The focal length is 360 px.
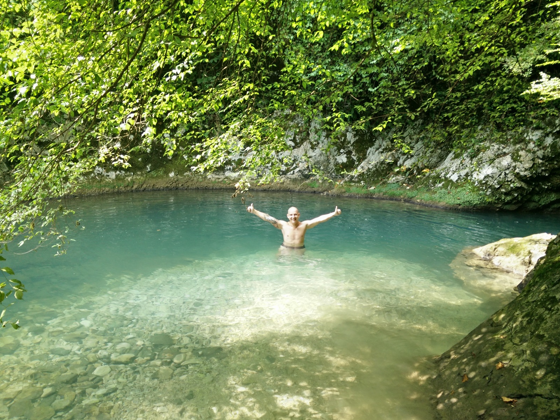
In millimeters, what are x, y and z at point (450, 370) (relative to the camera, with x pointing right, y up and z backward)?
(1703, -1600, -3588)

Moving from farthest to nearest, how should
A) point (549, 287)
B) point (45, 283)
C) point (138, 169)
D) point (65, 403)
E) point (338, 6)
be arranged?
point (138, 169) > point (45, 283) > point (338, 6) > point (65, 403) > point (549, 287)

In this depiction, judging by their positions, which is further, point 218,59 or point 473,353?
point 218,59

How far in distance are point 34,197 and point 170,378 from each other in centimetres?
249

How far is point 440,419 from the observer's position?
312 centimetres

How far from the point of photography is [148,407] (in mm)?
3622

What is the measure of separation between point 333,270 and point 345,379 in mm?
4111

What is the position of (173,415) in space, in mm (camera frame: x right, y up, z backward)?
(-1036, -1996, -3490)

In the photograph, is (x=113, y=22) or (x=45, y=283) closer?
(x=113, y=22)

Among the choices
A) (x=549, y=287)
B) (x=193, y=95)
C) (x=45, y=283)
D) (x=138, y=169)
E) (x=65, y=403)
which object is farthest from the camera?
(x=138, y=169)

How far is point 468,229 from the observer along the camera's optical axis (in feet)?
38.9

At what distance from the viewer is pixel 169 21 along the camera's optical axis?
11.8ft

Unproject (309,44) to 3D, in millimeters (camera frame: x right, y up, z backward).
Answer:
(1093, 6040, -13129)

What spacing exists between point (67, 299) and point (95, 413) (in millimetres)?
3429

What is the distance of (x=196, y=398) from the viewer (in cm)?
373

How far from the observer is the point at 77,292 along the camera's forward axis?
6.70m

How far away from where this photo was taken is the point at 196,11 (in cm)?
439

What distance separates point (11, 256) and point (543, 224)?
52.5ft

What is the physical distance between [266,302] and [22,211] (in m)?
3.85

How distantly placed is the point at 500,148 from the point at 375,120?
6107 mm

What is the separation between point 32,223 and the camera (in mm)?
3861

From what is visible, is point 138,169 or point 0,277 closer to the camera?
point 0,277

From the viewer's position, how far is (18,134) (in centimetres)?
329
